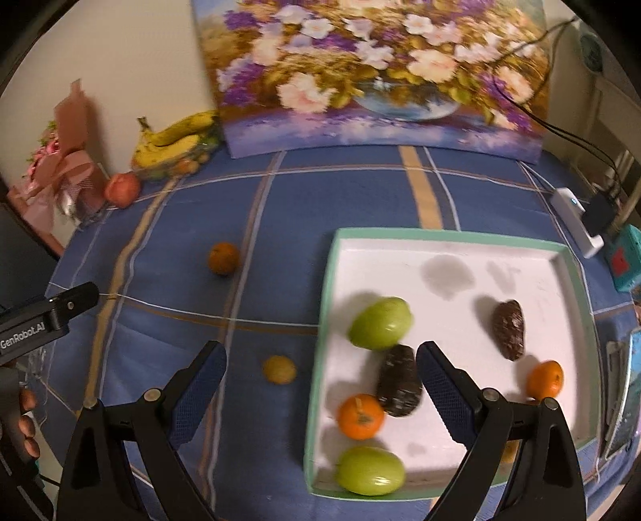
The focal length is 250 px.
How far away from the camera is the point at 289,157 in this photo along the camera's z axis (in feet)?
1.189

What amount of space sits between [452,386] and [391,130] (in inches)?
14.90

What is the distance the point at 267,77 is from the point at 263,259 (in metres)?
0.288

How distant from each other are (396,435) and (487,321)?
13.3 centimetres

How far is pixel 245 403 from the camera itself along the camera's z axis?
0.621 ft

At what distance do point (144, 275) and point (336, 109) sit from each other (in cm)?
37.6

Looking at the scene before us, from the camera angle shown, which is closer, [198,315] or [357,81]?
[198,315]

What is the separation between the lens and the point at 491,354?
174 millimetres

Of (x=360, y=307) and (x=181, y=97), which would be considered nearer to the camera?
(x=360, y=307)

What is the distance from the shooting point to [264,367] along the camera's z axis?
18.9 centimetres

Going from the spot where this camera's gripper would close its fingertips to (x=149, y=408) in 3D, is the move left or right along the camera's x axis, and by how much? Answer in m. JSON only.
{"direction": "left", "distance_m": 0.056}

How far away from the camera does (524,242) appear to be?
20.0 cm

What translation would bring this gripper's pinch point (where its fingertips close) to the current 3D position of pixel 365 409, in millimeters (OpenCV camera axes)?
(30, 56, 19)

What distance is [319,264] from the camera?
9.82 inches

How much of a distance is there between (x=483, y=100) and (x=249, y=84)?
1.229 ft

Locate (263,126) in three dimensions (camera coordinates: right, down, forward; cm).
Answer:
(-9.3, -24.6, 34.7)

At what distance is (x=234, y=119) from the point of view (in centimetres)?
33.7

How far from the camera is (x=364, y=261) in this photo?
0.793 feet

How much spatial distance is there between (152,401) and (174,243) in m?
0.298

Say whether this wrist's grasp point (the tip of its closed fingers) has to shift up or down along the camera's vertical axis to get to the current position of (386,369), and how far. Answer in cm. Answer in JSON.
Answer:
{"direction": "down", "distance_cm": 3.4}

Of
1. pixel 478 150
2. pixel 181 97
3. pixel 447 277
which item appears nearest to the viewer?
pixel 447 277

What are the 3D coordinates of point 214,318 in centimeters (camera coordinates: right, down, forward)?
(-10.8, 4.5, 23.6)

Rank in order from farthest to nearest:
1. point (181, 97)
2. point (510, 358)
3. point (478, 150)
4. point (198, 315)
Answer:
point (181, 97)
point (478, 150)
point (198, 315)
point (510, 358)

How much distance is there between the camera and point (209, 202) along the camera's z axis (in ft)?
1.091

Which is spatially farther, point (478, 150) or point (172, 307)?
point (478, 150)

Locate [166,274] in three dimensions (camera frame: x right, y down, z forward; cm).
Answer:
(-19.9, 0.0, 27.6)

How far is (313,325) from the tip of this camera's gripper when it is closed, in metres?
0.091
